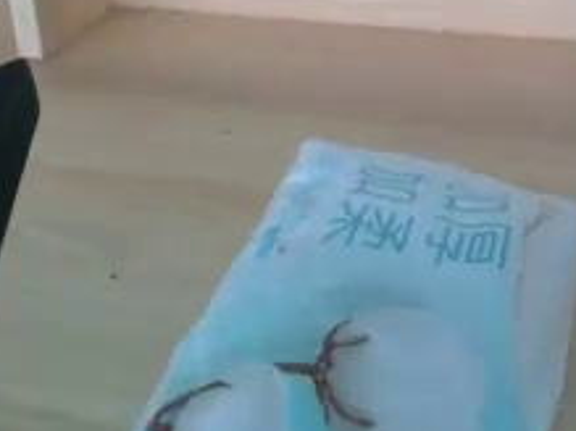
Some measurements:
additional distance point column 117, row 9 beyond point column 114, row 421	0.299 m
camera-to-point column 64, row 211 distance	0.429 m
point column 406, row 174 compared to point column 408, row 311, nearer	point column 408, row 311
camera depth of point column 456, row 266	0.250 m
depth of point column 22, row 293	0.385 m
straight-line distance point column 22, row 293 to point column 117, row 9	0.302 m
